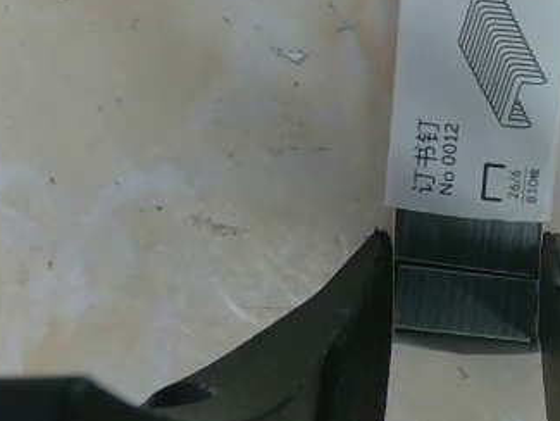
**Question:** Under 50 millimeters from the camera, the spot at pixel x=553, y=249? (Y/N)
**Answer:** N

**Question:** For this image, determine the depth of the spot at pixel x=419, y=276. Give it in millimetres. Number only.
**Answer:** 138

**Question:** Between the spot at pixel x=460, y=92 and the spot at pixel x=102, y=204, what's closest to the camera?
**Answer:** spot at pixel x=460, y=92

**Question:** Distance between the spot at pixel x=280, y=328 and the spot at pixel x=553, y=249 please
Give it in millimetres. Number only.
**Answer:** 54

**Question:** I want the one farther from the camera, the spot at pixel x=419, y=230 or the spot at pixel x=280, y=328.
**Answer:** spot at pixel x=419, y=230

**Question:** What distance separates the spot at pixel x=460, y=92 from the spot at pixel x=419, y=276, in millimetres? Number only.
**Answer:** 36

